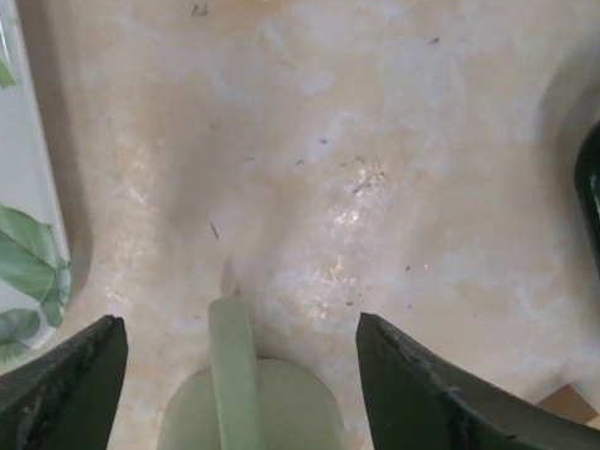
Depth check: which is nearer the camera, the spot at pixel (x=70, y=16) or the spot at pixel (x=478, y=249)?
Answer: the spot at pixel (x=70, y=16)
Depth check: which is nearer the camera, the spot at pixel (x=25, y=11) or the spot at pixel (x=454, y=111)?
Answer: the spot at pixel (x=25, y=11)
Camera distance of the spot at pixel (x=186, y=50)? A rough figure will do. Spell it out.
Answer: twenty centimetres
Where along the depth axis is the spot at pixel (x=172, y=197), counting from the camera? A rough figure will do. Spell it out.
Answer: twenty-one centimetres
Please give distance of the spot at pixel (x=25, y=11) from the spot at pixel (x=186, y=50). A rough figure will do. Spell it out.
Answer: six centimetres
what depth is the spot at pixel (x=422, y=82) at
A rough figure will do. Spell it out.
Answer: twenty-one centimetres
